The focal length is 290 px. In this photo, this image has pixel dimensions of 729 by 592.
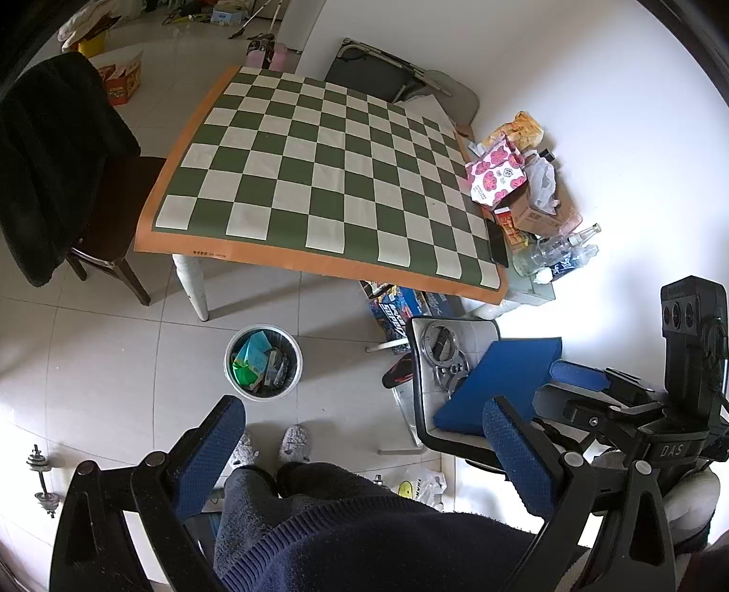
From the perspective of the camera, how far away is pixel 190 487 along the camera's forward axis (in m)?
0.064

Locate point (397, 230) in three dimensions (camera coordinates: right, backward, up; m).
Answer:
(0.073, -0.634, 0.147)

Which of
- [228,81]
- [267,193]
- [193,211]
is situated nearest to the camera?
[193,211]

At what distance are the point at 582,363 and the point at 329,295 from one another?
108.3cm

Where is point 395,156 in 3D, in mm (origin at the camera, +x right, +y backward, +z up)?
(87, -748, 397)

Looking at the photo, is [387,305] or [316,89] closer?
[316,89]

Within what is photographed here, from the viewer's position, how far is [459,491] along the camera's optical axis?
1.101 meters

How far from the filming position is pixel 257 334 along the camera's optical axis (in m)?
0.904

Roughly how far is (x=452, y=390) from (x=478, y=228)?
528 mm

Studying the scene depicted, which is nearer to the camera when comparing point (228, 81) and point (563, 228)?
point (228, 81)

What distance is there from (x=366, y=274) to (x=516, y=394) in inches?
22.16

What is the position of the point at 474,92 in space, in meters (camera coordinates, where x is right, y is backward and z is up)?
(0.642, -1.293, 1.204)

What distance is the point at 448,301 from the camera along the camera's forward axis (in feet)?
4.174

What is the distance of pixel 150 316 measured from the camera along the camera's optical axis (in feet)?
3.097

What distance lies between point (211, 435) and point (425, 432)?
86.8cm

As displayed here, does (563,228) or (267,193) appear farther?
(563,228)

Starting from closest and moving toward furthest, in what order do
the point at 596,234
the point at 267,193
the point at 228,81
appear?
the point at 267,193 → the point at 228,81 → the point at 596,234

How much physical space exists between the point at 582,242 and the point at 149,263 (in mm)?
1684

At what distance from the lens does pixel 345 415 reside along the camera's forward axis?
1.159 meters

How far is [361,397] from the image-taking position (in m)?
1.220

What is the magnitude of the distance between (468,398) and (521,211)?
613 millimetres

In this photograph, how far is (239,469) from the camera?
76.7 cm

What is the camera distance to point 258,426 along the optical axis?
0.992 m
